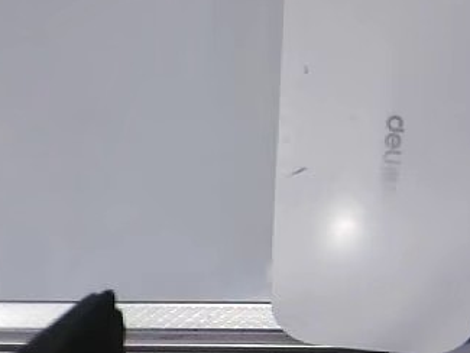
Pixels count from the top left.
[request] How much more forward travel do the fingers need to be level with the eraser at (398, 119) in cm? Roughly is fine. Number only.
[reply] 8
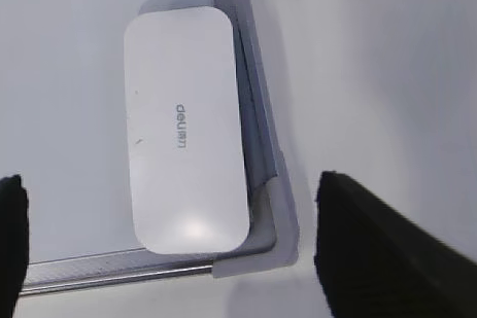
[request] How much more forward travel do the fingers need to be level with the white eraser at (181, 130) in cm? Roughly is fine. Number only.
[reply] 14
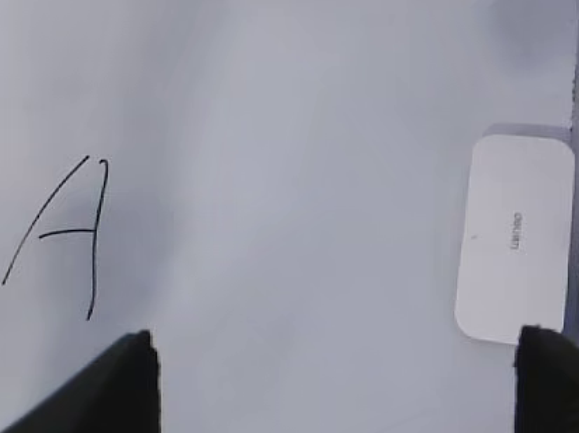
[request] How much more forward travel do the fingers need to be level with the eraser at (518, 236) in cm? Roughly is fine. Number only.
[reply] 28
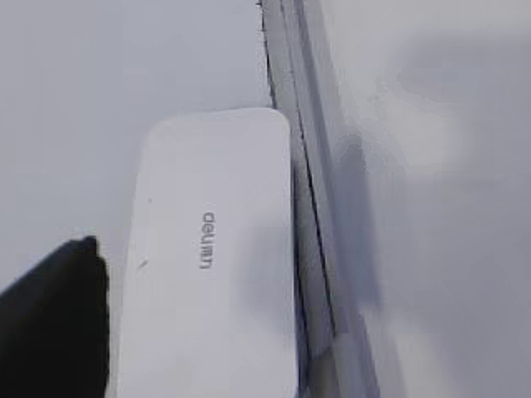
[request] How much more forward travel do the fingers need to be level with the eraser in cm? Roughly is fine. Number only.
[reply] 14
